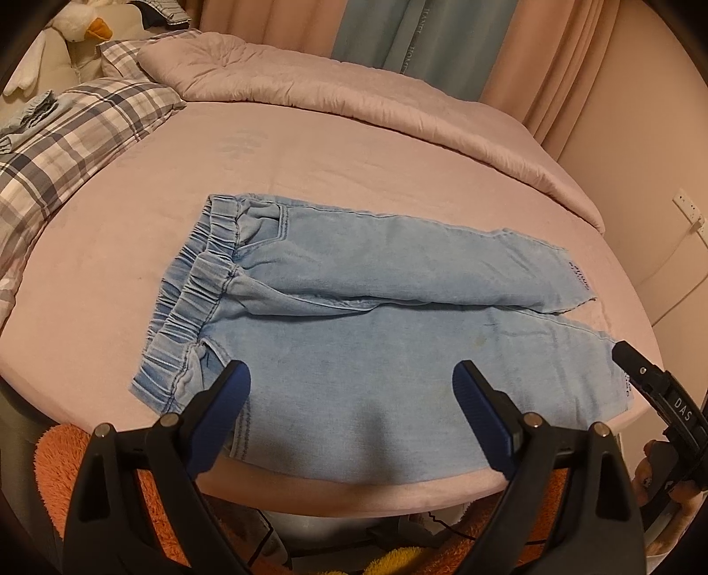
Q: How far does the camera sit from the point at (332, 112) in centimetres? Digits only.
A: 59.0
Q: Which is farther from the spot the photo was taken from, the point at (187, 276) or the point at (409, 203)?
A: point at (409, 203)
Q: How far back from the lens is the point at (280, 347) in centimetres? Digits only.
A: 20.6
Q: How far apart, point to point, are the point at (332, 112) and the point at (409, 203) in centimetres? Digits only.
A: 40.7
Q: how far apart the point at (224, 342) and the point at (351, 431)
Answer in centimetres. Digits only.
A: 11.7
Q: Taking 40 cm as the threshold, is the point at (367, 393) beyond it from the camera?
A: no
